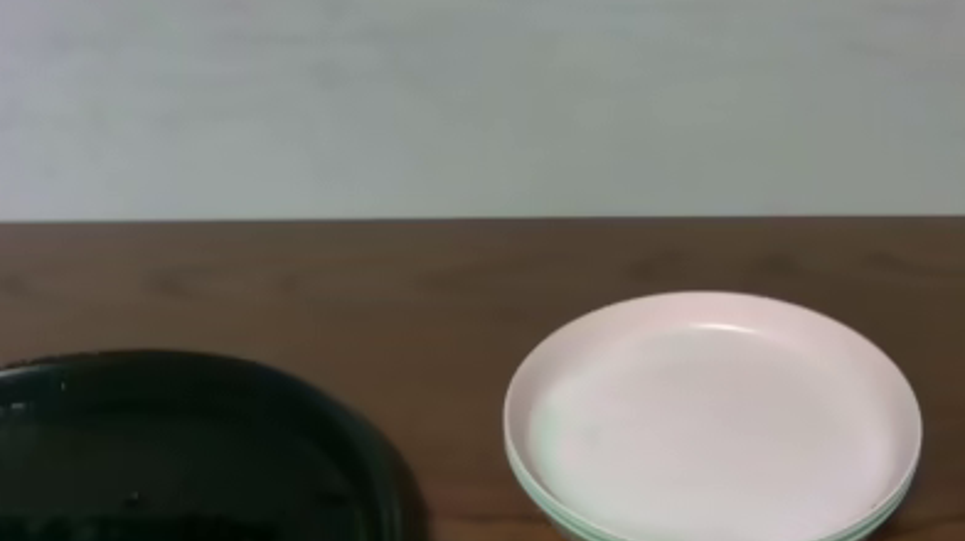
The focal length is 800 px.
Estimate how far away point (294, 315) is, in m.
0.504
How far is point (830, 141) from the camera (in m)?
0.586
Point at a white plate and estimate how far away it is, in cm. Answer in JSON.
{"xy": [717, 419], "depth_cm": 38.8}
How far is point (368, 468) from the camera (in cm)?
34.9
